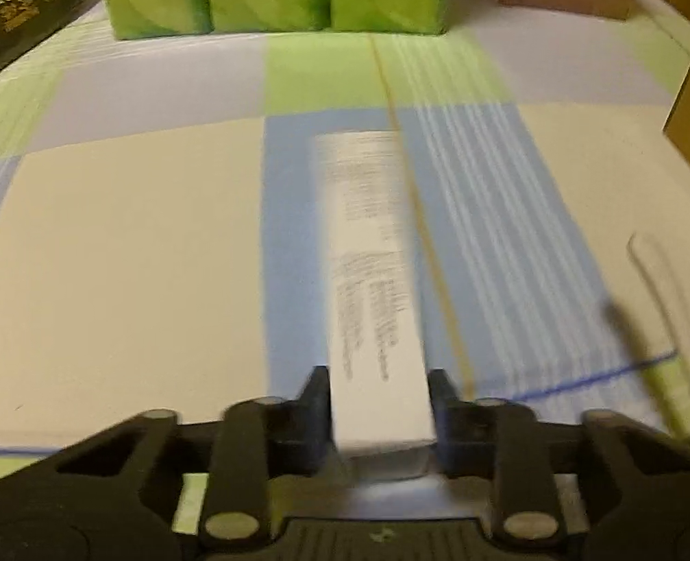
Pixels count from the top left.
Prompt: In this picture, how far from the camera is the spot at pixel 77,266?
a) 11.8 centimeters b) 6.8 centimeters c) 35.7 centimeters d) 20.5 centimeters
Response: d

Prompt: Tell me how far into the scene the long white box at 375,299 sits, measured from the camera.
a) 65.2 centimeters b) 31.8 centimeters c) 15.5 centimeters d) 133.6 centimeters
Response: c

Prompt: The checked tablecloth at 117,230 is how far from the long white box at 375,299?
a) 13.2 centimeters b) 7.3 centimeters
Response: a

